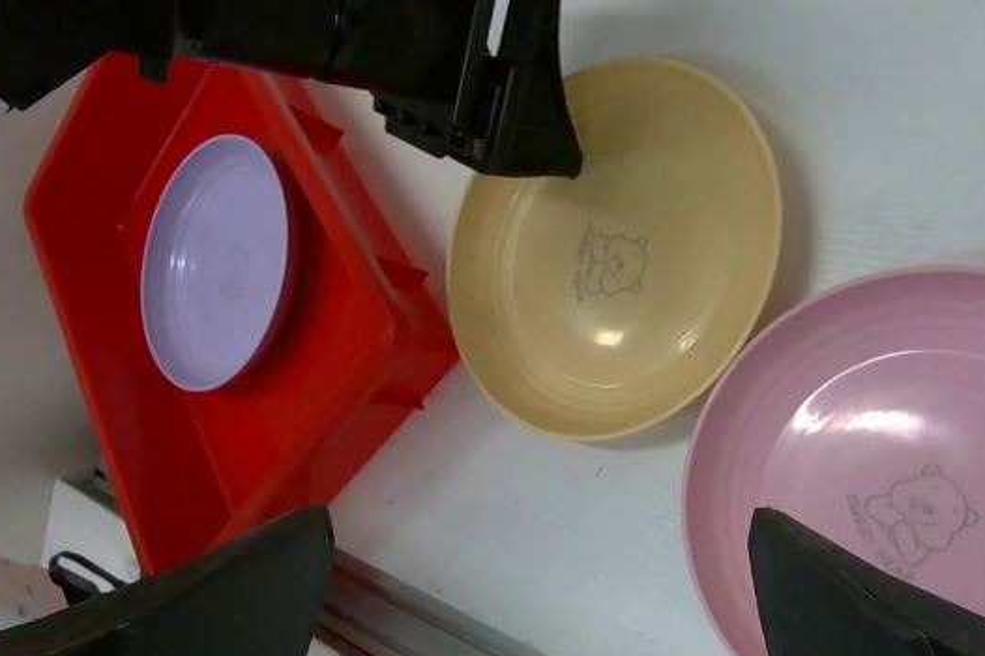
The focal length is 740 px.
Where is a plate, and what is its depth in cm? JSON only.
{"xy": [609, 289], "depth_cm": 40.1}
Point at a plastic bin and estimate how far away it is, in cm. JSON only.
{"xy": [205, 463], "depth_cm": 58.7}
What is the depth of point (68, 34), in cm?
22.5
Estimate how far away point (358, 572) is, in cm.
50.2
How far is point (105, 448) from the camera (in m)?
0.545
